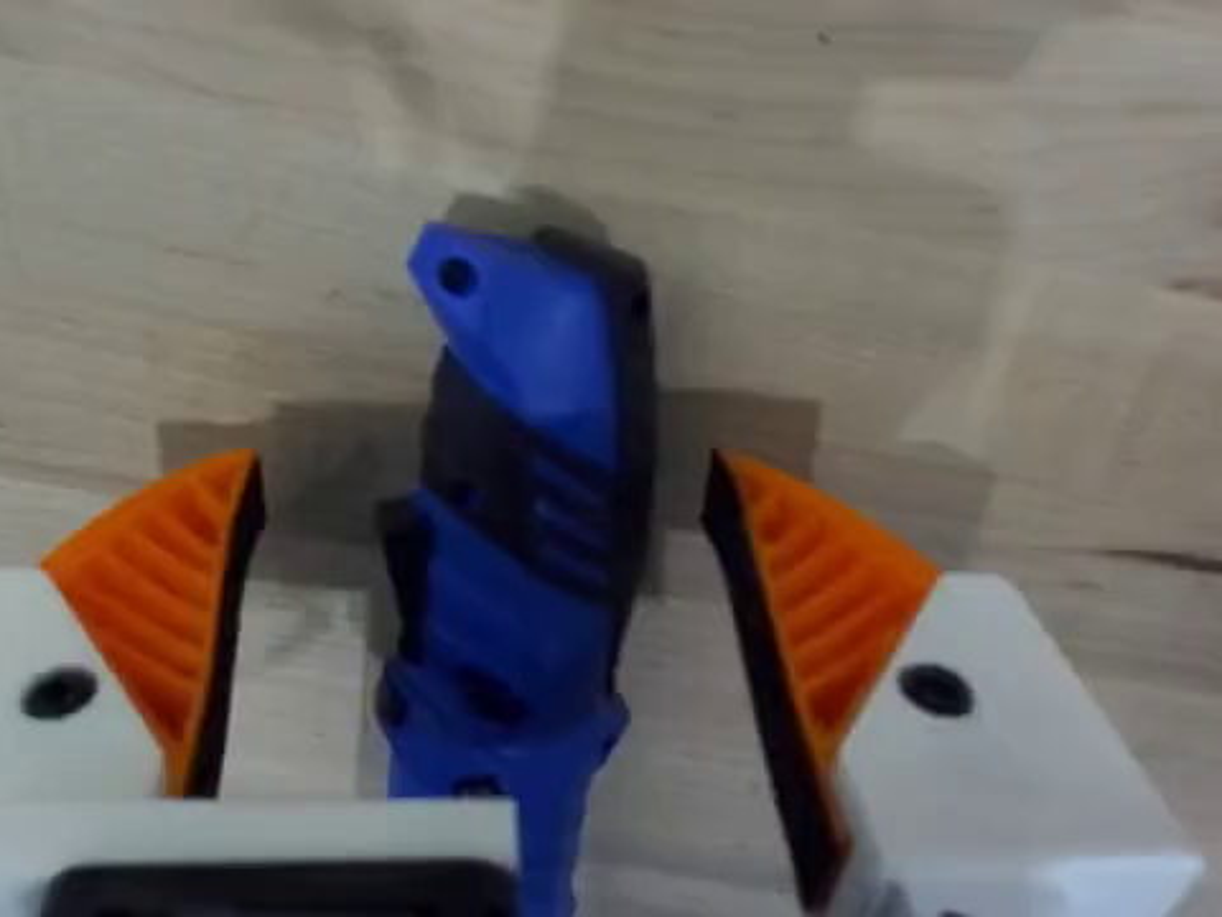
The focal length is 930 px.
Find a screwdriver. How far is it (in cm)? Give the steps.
Position in the image: (518, 548)
Opposite edges: (385, 555), (638, 584)
Size in the image = √((638 - 385)² + (584 - 555)²) = 255 px
Actual size ≈ 5.3 cm
Distance = focal length × actual size / size in the image = 930 × 5.3 / 255 = 19.3 cm
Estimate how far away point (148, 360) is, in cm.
21.1
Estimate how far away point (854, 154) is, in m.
0.191
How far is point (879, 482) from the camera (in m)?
0.219
